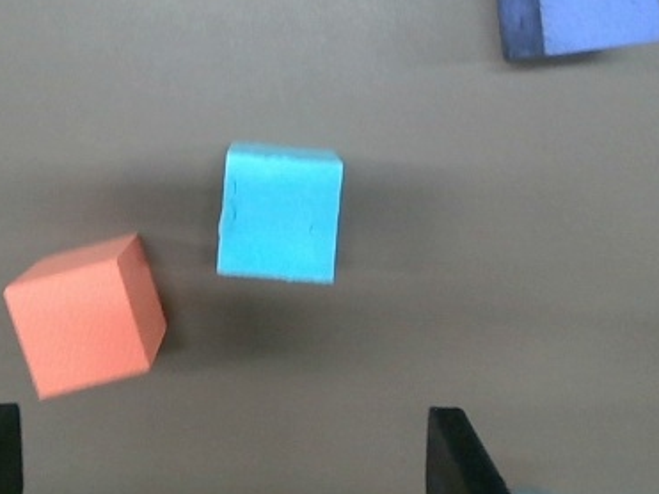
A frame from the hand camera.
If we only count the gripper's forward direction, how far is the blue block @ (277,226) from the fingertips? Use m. Estimated 0.179 meters.
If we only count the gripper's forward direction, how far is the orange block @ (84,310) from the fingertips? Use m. Estimated 0.177 meters.
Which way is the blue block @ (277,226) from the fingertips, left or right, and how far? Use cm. Around 1.4 centimeters right.
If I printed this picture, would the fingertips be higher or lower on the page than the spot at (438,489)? In the picture, the fingertips appear higher than the spot at (438,489).
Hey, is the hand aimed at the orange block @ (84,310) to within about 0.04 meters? no
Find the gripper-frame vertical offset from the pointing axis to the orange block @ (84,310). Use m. Move 0.027 meters down.
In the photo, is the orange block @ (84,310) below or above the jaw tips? The orange block @ (84,310) appears above the jaw tips in the photo.
